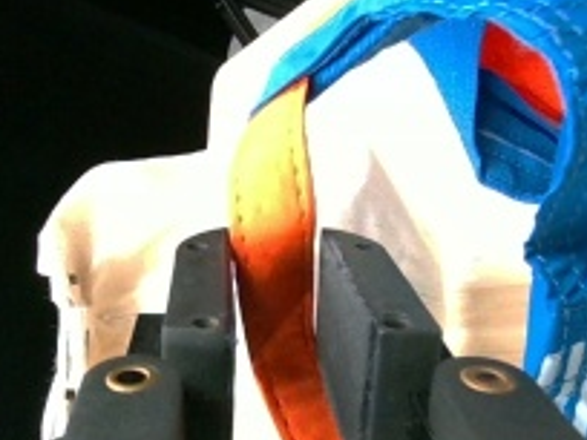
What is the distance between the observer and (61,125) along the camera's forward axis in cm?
130.4

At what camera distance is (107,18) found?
4.696 feet

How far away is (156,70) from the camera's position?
58.45 inches

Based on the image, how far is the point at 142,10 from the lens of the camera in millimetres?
1497

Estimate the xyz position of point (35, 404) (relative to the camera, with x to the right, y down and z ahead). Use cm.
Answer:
(-50.0, 35.7, 115.3)

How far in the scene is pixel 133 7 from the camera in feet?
4.869

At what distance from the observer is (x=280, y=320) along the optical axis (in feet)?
0.400

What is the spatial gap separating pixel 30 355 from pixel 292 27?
0.874 m

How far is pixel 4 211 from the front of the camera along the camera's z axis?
119.1cm

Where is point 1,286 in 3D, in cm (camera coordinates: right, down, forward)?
(-56.9, 12.8, 115.6)

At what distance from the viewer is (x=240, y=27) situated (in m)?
1.633

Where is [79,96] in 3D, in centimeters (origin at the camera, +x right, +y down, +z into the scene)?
(-47.5, -27.4, 134.5)

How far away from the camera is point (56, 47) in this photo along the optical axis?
133.5cm
